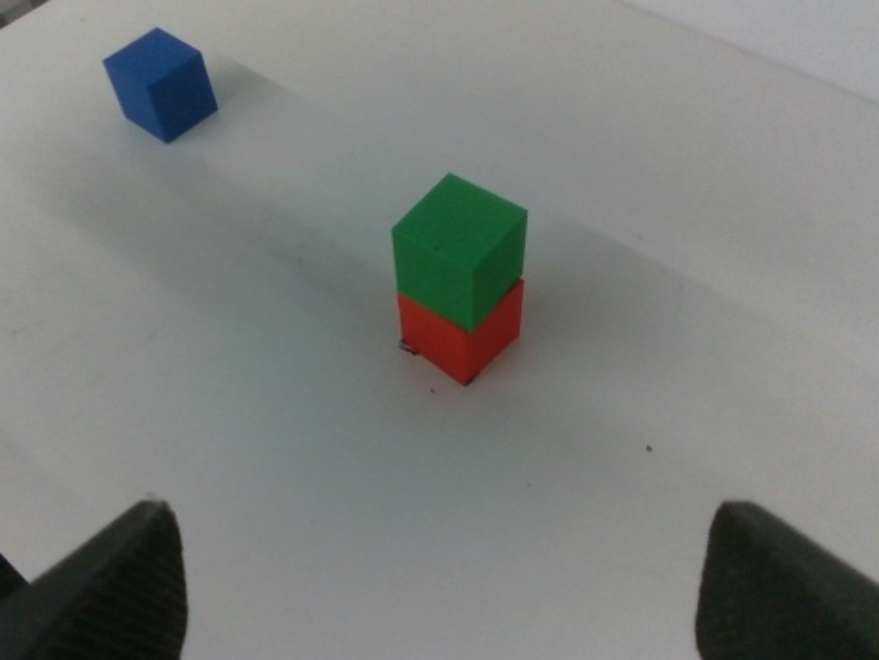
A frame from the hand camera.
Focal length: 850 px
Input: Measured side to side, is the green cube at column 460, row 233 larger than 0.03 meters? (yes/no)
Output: Yes
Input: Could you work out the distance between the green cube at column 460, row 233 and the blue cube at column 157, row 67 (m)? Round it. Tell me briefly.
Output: Roughly 0.30 meters in a straight line.
